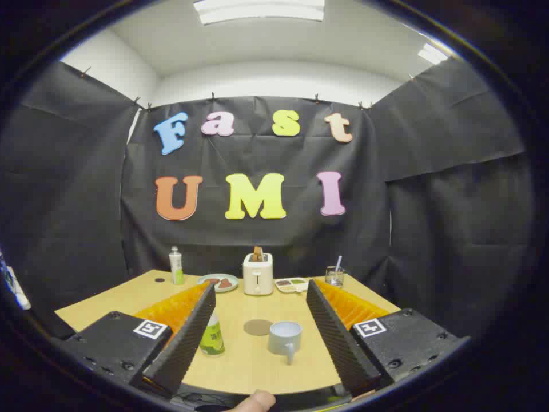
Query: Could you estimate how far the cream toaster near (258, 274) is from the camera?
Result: Its depth is about 68.6 centimeters.
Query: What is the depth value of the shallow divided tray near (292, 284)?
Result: 79.2 centimeters from the camera.
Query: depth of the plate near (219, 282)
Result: The camera is 77.6 centimeters from the plate near (219, 282).
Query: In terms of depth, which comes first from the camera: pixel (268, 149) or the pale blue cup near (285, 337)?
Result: The pale blue cup near (285, 337), by the look of it.
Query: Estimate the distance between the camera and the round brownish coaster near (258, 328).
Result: It's 42.1 centimeters away.
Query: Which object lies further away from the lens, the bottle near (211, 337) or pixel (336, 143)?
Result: Probably pixel (336, 143).
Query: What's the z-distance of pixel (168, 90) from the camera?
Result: Maybe 108.0 centimeters.
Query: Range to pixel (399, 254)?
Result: I'd estimate 93.2 centimeters.
